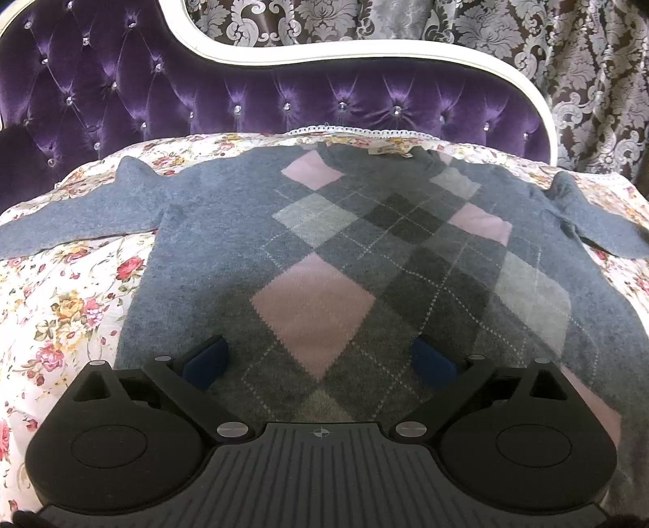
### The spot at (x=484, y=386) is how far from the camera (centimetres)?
Close to 7.8 cm.

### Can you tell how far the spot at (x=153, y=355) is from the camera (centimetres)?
The depth is 12.7 cm.

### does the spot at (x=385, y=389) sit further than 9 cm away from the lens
Yep

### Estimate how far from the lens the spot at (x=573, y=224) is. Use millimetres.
About 235 mm from the camera.

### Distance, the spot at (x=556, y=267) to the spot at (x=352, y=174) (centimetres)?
Just about 21.8 cm.

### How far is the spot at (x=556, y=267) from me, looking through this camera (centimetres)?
Approximately 18.1 cm.

